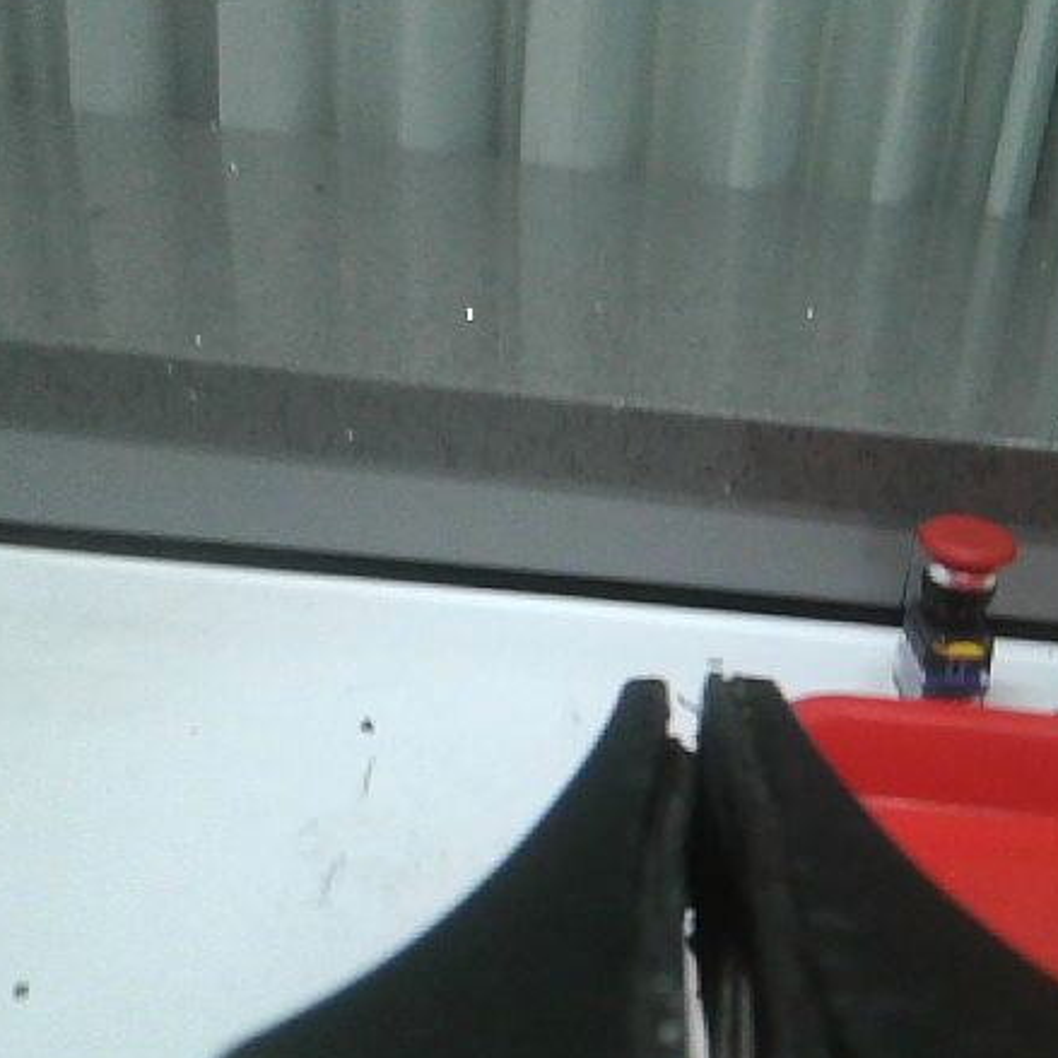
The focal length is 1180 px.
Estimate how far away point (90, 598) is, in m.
0.51
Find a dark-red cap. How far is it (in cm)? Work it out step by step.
Pixel: (974, 545)
Edge pixels: (921, 543), (1015, 543)
Apparent span = 1015 − 921 = 94 px
Real span ≈ 3.7 cm
Distance = focal length × real span / apparent span = 1180 × 3.7 / 94 = 46.4 cm
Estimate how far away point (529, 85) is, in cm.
111.5
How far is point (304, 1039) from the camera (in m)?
0.06
